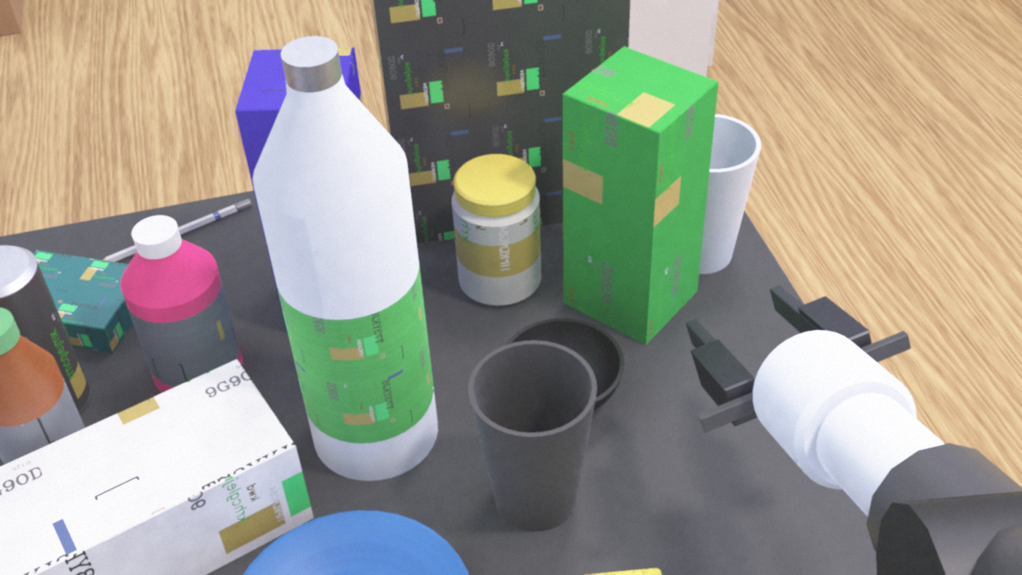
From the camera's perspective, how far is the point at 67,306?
90.0 centimetres

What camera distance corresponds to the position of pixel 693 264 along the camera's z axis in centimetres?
89.6

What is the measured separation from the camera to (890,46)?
8.275 feet

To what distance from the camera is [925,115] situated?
233.6 cm

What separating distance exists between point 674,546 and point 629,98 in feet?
0.963

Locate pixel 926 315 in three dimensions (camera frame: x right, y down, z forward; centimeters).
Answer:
(68.2, 4.6, 193.3)

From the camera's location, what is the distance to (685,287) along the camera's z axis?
0.901 m

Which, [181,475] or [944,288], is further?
[944,288]

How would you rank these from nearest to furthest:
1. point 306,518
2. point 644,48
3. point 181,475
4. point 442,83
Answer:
point 181,475, point 306,518, point 442,83, point 644,48

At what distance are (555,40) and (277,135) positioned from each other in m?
0.295

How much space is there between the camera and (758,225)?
2112 mm

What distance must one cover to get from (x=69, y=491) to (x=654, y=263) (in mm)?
412

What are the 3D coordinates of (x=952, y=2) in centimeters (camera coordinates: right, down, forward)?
(99.0, -63.9, 264.4)

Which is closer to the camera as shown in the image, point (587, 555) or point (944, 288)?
point (587, 555)

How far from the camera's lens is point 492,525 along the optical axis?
30.43 inches

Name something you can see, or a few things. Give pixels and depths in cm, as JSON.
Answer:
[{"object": "cup", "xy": [533, 404], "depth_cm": 76.9}, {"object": "pencil", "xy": [188, 228], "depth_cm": 99.6}]

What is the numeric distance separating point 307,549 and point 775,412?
1.037 ft

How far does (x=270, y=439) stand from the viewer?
2.404 ft
